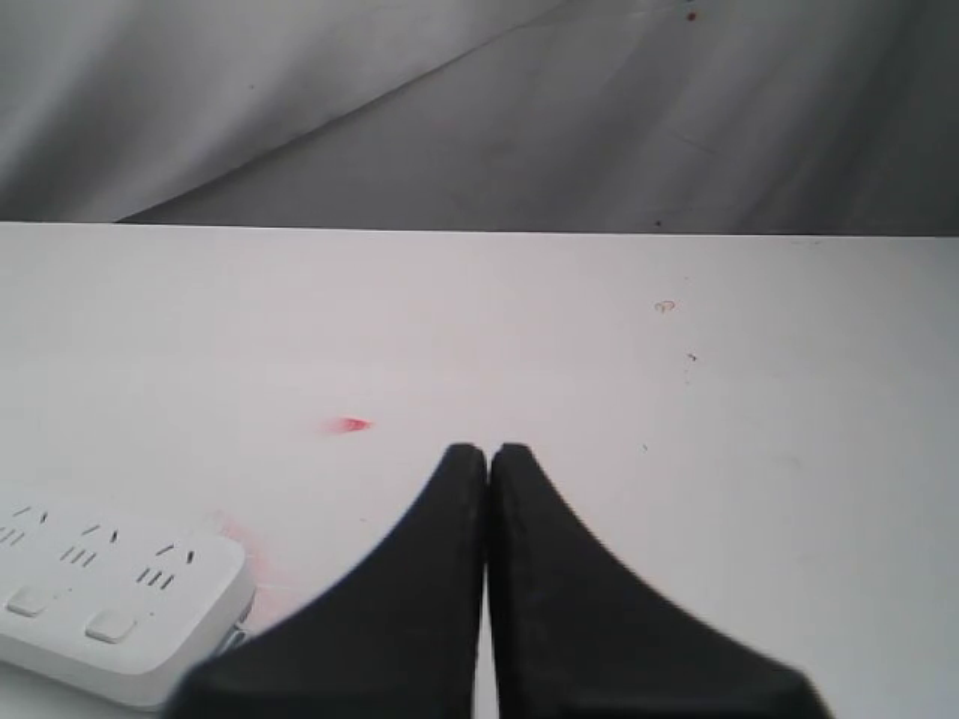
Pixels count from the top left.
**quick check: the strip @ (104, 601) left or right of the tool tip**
My answer: left.

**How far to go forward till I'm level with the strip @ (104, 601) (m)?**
Still 0.14 m.

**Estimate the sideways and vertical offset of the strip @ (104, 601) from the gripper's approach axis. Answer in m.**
Go 0.15 m left and 0.13 m down.

